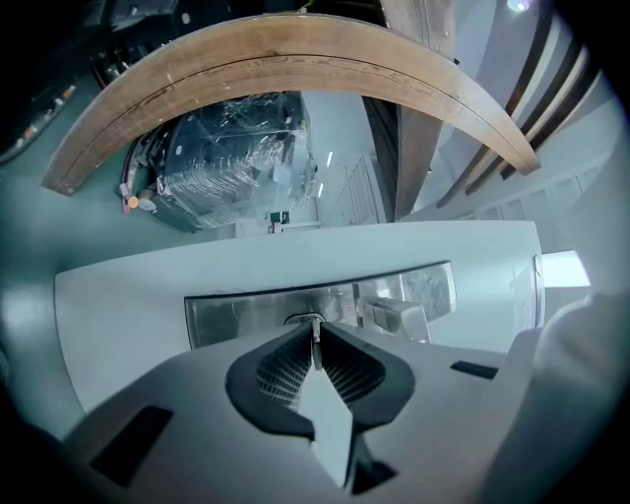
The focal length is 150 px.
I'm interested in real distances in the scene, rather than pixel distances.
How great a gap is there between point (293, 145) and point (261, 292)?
0.692 metres

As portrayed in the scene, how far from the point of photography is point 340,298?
14.4cm

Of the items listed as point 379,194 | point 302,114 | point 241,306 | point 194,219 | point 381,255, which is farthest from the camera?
point 379,194

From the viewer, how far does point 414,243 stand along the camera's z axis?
17.2cm

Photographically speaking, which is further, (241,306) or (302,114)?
(302,114)

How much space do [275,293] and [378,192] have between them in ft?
9.069

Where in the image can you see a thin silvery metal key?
[316, 351]

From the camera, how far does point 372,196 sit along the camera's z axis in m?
2.561

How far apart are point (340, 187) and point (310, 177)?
11.088ft

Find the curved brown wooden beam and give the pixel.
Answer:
[296,49]

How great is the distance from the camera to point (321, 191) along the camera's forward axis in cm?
397.4

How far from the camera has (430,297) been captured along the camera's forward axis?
15.6cm

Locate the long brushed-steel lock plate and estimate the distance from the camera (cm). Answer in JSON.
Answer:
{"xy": [237, 314], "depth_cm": 13.3}

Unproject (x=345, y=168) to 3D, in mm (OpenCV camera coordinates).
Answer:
(732, -2063, 3343)

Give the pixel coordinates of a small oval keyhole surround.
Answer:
(300, 318)

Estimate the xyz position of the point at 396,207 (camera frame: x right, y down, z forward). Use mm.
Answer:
(881, -494, 1468)

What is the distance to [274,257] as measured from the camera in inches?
5.89

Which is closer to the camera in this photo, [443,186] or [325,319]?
[325,319]

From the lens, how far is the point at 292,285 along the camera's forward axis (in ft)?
0.476

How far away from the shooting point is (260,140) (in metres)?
0.562

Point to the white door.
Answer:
(128, 294)

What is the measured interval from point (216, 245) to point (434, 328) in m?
0.296
